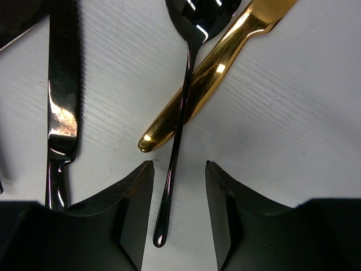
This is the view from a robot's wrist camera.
Q1. hmm, the gold knife at 225,51... left of my hand or right?
A1. Right

Q2. For the black spoon at 203,14, what's the left/right correction for the gripper?
A2. Right by 0.5 inches

Q3. which way to nudge the arm for the black knife at 61,96, left or right
A3. Left

Q4. Determine if the end effector, advanced 0.71 inches along its pointing direction, would still be short of the gold knife at 225,51. Return a boolean.
A4. True

Q5. How much farther forward along the gripper's pointing direction is the black spoon at 203,14 than the fingertips?
A5. Around 1.5 inches

Q6. Project the fingertip-to-black knife at 61,96 vector onto the approach axis: how long is it?
A6. Around 0.9 inches

